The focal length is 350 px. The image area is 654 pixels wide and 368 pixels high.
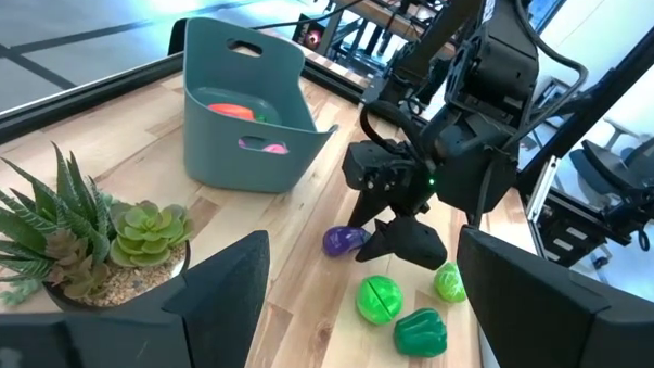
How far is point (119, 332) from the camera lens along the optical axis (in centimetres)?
4.4

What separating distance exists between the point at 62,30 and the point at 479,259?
2.797m

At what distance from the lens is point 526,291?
0.073 meters

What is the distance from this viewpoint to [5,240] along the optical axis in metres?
0.227

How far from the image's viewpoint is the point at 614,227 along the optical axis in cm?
81.2

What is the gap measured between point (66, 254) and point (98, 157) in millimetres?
228

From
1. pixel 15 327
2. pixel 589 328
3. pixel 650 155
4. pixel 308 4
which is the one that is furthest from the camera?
pixel 308 4

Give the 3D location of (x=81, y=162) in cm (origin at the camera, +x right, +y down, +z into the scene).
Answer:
(-27.9, -2.5, 39.8)

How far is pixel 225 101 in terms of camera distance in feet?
1.970

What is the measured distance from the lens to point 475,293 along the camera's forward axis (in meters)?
0.094

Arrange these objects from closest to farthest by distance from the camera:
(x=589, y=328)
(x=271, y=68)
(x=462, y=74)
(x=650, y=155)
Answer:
(x=589, y=328)
(x=462, y=74)
(x=271, y=68)
(x=650, y=155)

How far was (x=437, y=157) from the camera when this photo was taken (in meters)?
0.314

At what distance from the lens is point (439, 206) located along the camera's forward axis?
24.79 inches

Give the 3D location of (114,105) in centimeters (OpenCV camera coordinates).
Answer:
(-29.7, -10.9, 49.0)

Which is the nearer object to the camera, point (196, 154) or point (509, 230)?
point (196, 154)

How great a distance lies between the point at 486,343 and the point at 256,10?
407.9cm

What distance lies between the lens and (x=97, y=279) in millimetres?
244

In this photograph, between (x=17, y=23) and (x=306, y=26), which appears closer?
(x=17, y=23)

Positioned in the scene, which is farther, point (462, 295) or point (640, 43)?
point (640, 43)

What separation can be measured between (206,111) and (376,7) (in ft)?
6.272

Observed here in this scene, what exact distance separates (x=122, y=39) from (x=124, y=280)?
2.613 m

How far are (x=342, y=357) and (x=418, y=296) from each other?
0.473ft

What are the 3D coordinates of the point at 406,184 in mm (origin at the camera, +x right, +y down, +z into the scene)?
(84, 0, 374)
